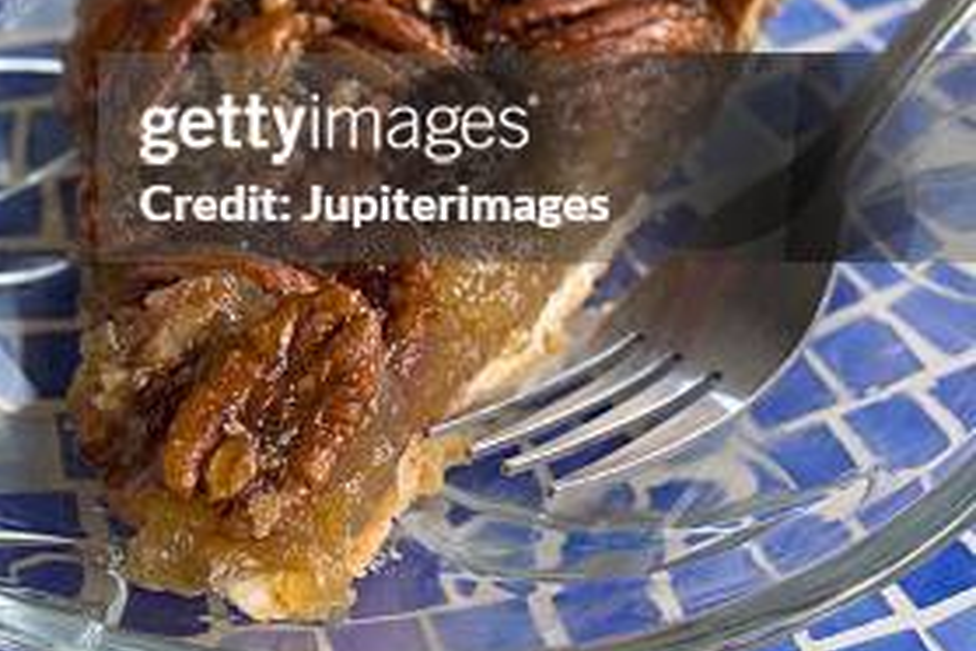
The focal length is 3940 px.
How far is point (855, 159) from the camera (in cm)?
45.5
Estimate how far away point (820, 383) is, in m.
0.434
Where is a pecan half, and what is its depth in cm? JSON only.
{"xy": [278, 407], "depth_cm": 41.4}
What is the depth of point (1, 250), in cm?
45.1
